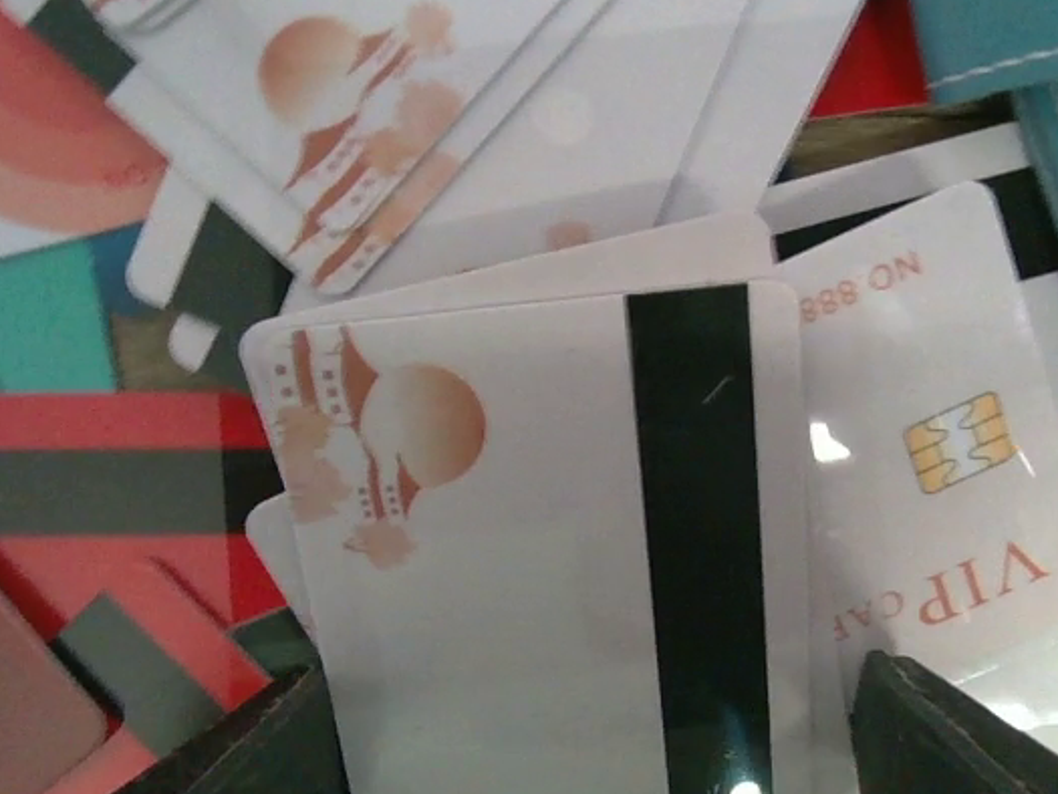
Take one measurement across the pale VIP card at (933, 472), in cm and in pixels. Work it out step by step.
Physical size ≈ 5.3 cm
Endpoints: (868, 226), (985, 669)
Size in pixels = √((985 − 868)² + (669 − 226)²) = 458 px
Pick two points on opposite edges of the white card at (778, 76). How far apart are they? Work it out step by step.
Physical size ≈ 1.0 cm
Endpoints: (732, 56), (815, 92)
Size in pixels = √((815 − 732)² + (92 − 56)²) = 90 px
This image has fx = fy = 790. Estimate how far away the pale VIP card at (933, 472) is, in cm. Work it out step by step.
Distance = focal length × physical size / size in pixels = 790 × 5.3 / 458 = 9.1 cm
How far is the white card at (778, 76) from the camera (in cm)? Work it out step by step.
Distance = focal length × physical size / size in pixels = 790 × 1.0 / 90 = 8.8 cm
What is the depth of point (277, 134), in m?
0.090
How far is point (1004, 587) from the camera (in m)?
0.091
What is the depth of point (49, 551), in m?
0.096
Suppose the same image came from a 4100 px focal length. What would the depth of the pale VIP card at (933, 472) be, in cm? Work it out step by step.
Distance = focal length × physical size / size in pixels = 4100 × 5.3 / 458 = 47.4 cm
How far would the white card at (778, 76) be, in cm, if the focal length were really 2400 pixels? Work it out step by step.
Distance = focal length × physical size / size in pixels = 2400 × 1.0 / 90 = 26.7 cm
